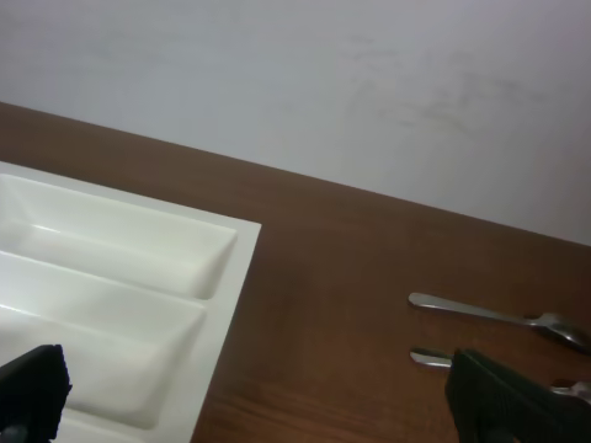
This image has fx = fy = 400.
OK, so which way does the polished metal spoon at (x=548, y=324) need to be slid to line up with the gripper, left or right in this view?
a. right
b. left
b

Would moving the utensil handle at (x=422, y=300) left or right bring it to the horizontal centre of the image?
a. right
b. left
b

